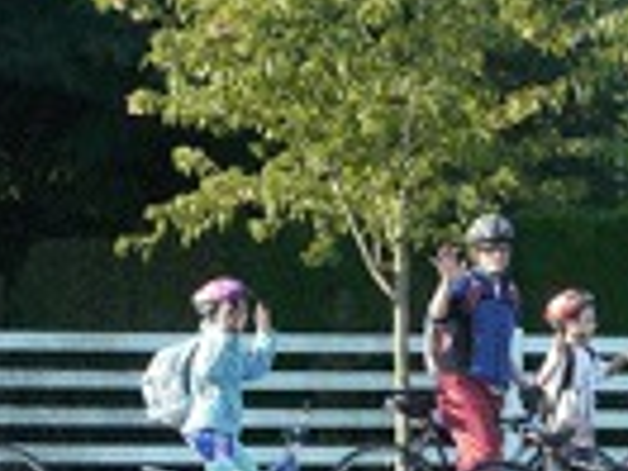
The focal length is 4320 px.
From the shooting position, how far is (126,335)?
29.8m

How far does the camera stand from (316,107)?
23653mm

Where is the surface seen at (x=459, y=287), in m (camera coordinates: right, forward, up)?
(0.71, 21.33, -0.26)

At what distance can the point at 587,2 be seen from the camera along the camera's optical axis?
2907cm

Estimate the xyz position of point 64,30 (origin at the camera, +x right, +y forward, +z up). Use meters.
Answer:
(-1.93, 33.41, 1.59)

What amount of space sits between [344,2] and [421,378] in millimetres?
6752

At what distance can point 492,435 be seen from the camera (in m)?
21.5

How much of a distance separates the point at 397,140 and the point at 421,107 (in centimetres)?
34

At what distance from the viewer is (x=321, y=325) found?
3275 centimetres

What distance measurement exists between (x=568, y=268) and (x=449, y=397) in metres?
11.8

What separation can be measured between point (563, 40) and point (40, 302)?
9.32 m

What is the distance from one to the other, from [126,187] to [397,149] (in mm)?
12660

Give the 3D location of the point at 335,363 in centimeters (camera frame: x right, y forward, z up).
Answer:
(16, 3248, -96)

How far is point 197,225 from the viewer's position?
2555cm

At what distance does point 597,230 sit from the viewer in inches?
1309

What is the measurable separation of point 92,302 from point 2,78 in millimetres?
2649

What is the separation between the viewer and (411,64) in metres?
23.6

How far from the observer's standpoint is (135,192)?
36.1 meters
